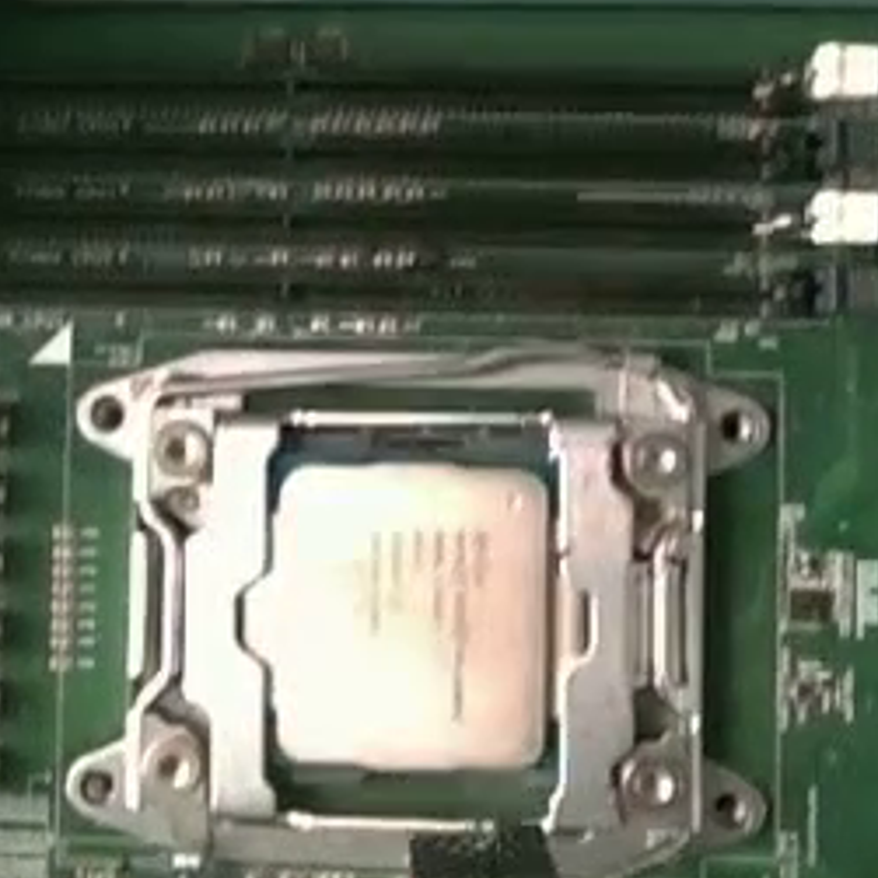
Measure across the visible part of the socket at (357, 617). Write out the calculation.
Actual span ≈ 8.3 cm
Opposite edges: (136, 611), (702, 627)
Span in pixels = √((702 - 136)² + (627 - 611)²) = 566 px
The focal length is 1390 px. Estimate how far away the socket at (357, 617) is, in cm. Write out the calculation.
Distance = focal length · actual span / span in pixels = 1390 · 8.3 / 566 = 20.4 cm
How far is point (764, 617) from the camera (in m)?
0.204
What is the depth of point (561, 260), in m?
0.207
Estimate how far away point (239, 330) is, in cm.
21.1
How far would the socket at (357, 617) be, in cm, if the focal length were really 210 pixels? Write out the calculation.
Distance = focal length · actual span / span in pixels = 210 · 8.3 / 566 = 3.1 cm
